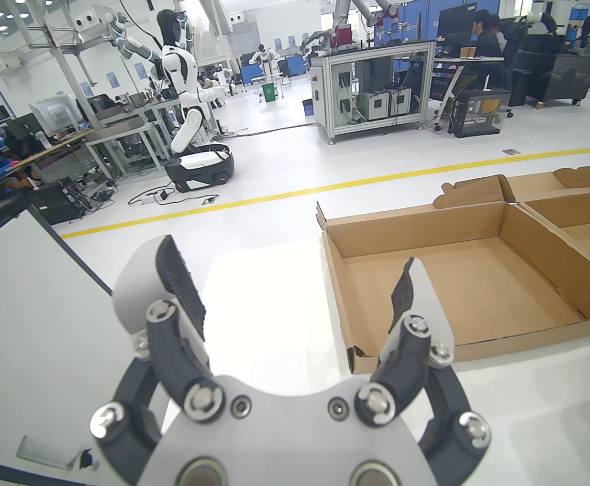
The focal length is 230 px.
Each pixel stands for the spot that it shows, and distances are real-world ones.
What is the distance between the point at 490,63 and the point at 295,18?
14.708 ft

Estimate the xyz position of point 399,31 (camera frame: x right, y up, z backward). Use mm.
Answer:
(1234, 2496, -2596)

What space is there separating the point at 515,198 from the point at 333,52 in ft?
9.488

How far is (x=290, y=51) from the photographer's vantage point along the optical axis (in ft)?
17.558

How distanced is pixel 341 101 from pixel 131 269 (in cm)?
323.0

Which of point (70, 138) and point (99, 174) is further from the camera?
point (99, 174)

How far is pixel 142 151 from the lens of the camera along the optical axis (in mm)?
3483

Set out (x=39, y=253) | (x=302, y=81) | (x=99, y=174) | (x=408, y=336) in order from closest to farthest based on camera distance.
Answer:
(x=408, y=336) → (x=39, y=253) → (x=99, y=174) → (x=302, y=81)

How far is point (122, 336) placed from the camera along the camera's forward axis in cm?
52.7

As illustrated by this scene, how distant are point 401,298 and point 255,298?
317mm

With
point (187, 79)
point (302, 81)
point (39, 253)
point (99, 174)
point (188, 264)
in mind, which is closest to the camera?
point (39, 253)

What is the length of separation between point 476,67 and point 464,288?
11.071ft

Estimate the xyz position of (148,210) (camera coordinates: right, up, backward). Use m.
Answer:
(-1.526, 0.345, -2.319)

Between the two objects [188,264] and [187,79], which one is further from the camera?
[187,79]

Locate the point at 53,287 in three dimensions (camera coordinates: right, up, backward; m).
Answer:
(-0.460, -0.085, -0.395)

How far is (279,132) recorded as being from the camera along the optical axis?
143.74 inches

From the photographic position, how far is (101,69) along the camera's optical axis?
3597 mm

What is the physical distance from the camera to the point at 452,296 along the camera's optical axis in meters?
0.326

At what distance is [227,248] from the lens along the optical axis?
5.407 ft

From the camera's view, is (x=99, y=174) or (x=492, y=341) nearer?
(x=492, y=341)

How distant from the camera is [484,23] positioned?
2208 millimetres

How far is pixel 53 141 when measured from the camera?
2.729 meters

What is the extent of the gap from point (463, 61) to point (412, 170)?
135.9cm
